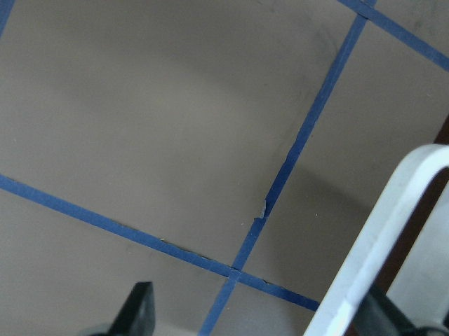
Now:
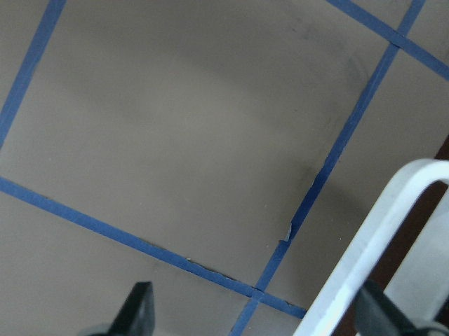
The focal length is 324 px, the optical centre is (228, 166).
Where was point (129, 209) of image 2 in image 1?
[99, 190]
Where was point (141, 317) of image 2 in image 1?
on the gripper
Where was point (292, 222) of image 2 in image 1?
[266, 199]
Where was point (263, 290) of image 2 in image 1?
[240, 269]
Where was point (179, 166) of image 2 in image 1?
[149, 144]
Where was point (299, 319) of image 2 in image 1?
[278, 299]
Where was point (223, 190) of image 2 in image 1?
[195, 167]
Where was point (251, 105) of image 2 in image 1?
[219, 80]
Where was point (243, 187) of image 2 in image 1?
[215, 164]
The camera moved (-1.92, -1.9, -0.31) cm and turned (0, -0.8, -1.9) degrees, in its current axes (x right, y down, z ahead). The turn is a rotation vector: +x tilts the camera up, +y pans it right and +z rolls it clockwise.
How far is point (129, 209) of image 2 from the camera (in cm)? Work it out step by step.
Same point in image 1: (99, 190)
Lens distortion: small
Without the rotation = (99, 190) rotated by (0, 0.8, 1.9) degrees = (103, 186)
Shift in x = 103 - 129 = -26 px
Pixels from centre = 103 - 228 = -125 px
Depth = (focal length * move right - pixels from centre * move ahead) / shift = (324 * (-1.92) - (-125) * (-0.31)) / (-26) = (-622.08 - 38.75) / (-26) = -660.83 / (-26) = 25.4 cm
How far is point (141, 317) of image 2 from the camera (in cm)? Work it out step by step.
Same point in image 1: it moves with the camera, so can't triangulate
Estimated depth: about 12.4 cm
